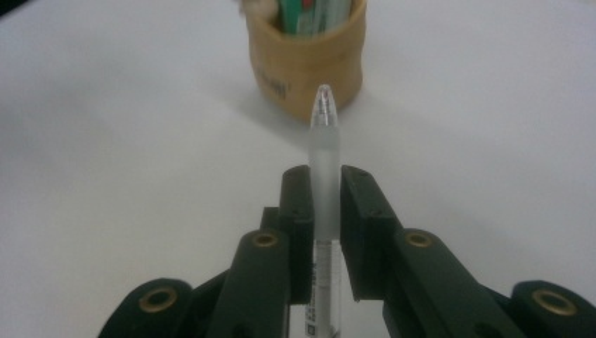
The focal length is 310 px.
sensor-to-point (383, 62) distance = 26 cm
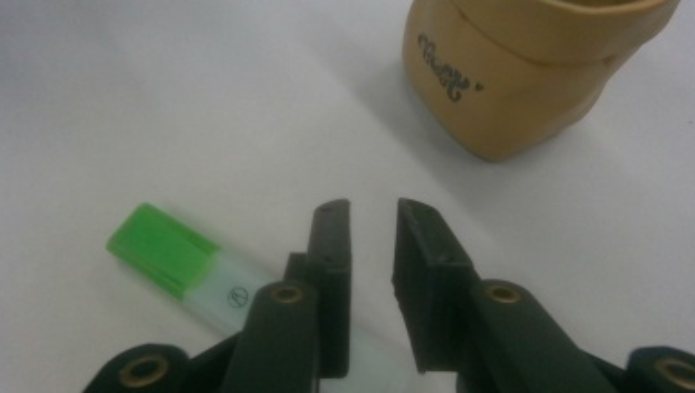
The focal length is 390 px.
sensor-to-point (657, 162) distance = 17 cm
